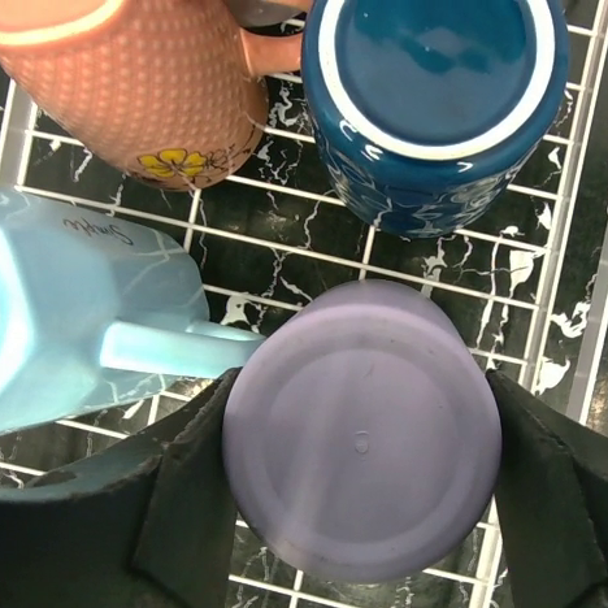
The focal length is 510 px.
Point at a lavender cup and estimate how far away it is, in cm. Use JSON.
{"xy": [361, 448], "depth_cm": 10.9}
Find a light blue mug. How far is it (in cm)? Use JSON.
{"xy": [46, 312], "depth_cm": 13.6}
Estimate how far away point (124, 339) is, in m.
0.154
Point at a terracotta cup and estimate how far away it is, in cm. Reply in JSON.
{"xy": [137, 91], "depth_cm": 15.5}
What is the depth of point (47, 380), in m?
0.140
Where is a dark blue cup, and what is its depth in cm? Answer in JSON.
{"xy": [435, 91], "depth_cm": 15.2}
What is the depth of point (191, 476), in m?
0.091
